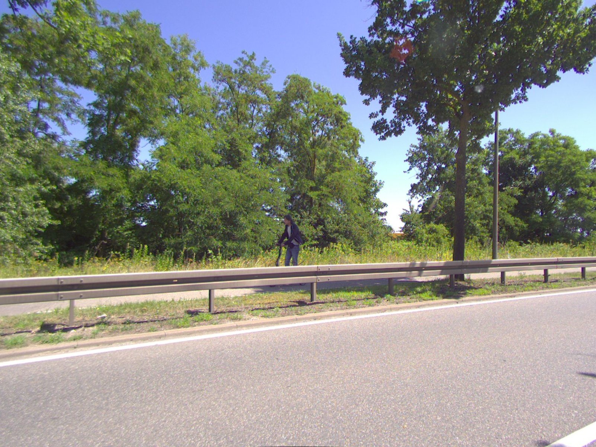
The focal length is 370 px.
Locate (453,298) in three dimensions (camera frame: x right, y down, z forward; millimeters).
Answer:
(3279, 1507, 7684)

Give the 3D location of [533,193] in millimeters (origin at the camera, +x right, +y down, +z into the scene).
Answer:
(20368, -2489, 31633)

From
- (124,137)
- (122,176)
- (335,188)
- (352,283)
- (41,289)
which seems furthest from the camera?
(335,188)

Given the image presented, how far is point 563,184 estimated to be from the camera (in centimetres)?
3048

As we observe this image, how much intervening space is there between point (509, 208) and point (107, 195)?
3087cm

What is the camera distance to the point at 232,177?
1598cm

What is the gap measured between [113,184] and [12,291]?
12.4 m

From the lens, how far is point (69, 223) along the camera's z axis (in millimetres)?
19582

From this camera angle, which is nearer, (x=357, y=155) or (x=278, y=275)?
(x=278, y=275)

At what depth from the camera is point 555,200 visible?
36.4 m

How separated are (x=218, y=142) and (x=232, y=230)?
4.17m

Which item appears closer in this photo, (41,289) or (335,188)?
(41,289)

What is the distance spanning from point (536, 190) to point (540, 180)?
533 cm

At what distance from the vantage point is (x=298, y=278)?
6.58 metres

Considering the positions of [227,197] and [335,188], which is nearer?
[227,197]

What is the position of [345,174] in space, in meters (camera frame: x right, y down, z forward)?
(2.79, -2.80, 21.82)

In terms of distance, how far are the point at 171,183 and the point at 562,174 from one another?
31249mm

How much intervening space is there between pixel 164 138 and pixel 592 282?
16346mm

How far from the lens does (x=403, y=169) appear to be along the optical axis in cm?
3186

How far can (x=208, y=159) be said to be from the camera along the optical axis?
16567 millimetres

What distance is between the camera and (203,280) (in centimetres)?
571

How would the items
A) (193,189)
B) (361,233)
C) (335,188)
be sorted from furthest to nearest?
(335,188) > (361,233) > (193,189)

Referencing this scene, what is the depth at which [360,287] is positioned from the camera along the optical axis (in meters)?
8.49
